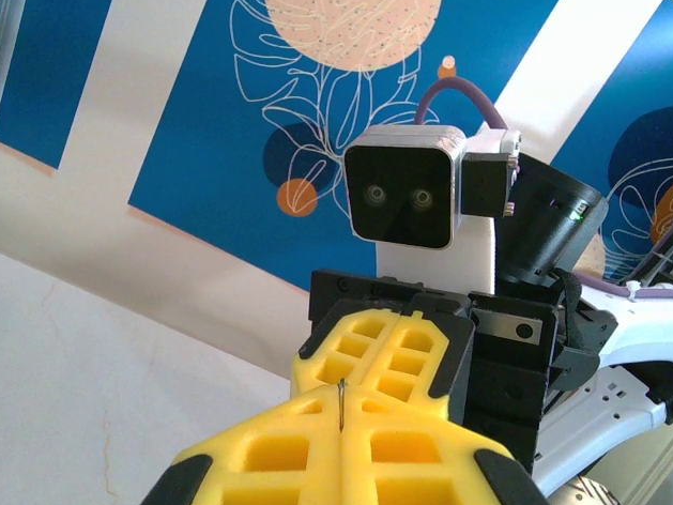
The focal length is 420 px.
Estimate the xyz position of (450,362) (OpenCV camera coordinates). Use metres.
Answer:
(0.035, 0.033, 0.127)

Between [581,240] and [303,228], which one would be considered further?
[303,228]

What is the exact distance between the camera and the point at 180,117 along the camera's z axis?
1.985 feet

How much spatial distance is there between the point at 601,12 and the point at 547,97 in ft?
0.405

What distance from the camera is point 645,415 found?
402mm

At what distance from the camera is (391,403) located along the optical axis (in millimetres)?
80

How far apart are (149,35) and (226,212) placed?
263 mm

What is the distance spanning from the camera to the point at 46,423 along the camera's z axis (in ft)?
1.393

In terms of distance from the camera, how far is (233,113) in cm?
60.5

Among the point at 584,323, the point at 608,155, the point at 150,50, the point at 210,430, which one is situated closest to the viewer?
the point at 584,323

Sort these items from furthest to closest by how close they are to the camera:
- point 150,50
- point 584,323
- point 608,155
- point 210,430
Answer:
point 608,155
point 150,50
point 210,430
point 584,323

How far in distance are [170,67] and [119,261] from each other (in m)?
0.313

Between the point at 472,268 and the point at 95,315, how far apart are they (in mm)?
581

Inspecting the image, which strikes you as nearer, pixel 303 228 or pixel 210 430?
pixel 210 430

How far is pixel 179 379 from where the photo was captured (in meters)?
0.565

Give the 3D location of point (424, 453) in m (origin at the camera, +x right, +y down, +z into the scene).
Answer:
(0.015, 0.034, 0.072)

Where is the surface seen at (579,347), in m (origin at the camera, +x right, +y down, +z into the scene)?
(0.147, 0.057, 0.254)

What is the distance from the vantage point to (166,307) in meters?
0.706

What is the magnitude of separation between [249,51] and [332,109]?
0.137 meters

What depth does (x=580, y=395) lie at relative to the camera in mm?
432

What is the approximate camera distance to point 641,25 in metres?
0.570

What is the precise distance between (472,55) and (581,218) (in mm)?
455

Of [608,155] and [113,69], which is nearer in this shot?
[113,69]
